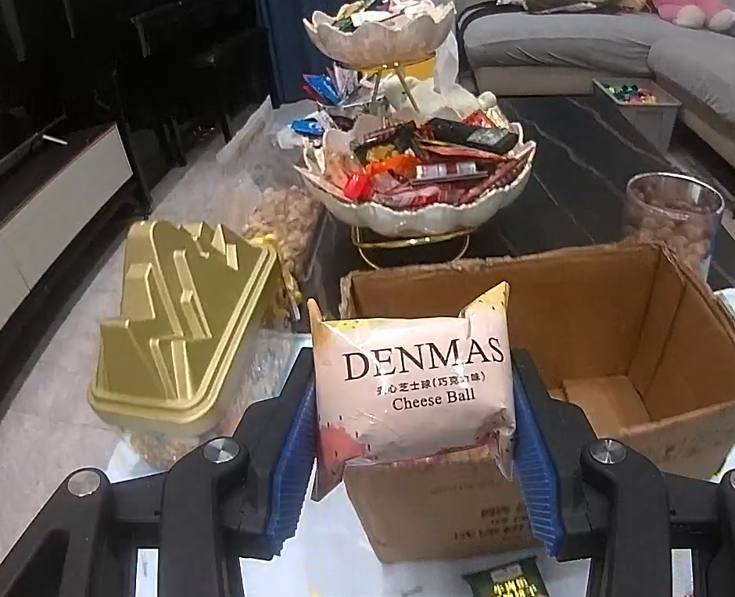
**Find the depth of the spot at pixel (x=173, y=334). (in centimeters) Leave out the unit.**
33.7

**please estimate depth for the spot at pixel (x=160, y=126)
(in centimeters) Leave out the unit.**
187.7

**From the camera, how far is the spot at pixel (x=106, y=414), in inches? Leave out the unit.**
12.9

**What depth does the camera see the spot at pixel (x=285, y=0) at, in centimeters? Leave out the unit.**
219.4

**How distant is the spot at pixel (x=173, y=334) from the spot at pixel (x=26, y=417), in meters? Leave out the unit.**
1.032

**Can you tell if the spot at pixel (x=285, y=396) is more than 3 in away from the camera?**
yes

